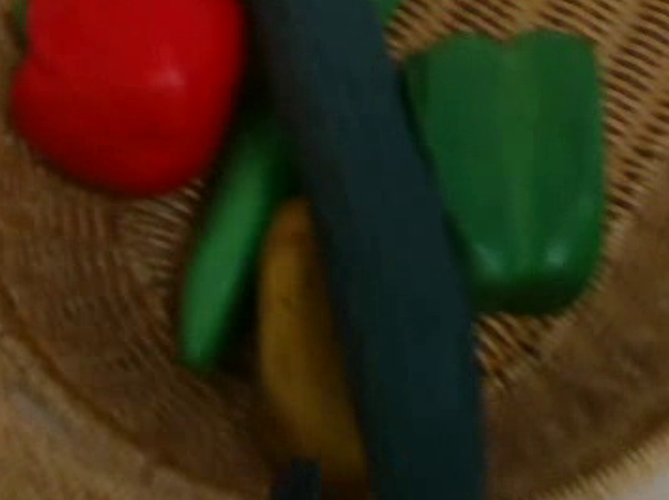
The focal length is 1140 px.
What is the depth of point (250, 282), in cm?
35.4
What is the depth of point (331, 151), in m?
0.30
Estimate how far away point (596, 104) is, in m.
0.34
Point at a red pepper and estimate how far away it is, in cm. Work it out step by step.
Location: (131, 72)
Endpoints: (26, 35), (239, 80)
Apparent size = sqrt((239 - 26)^2 + (80 - 35)^2) = 218 px
Real size: about 6.2 cm
Depth = focal length * real size / apparent size = 1140 * 6.2 / 218 = 32.4 cm
